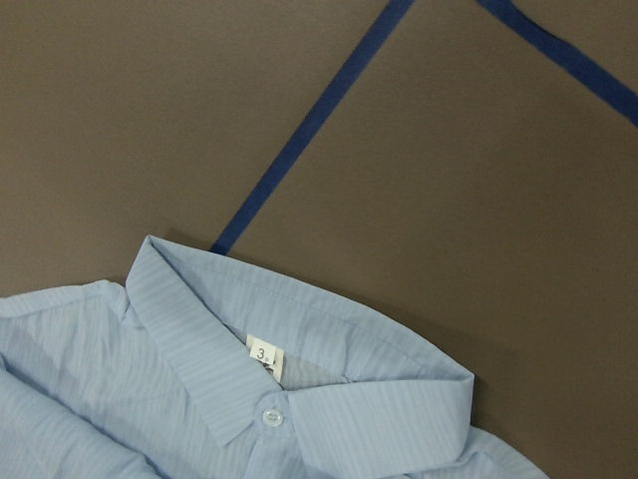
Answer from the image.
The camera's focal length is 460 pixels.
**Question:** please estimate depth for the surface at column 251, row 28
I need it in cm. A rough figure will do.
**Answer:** 25 centimeters

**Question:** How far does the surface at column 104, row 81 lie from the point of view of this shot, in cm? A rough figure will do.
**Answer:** 28 centimeters

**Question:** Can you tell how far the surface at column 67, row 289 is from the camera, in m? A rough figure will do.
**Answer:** 0.31 meters

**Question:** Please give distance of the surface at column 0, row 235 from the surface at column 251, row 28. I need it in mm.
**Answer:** 232 millimeters

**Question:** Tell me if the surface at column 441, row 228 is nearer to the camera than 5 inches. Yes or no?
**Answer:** no

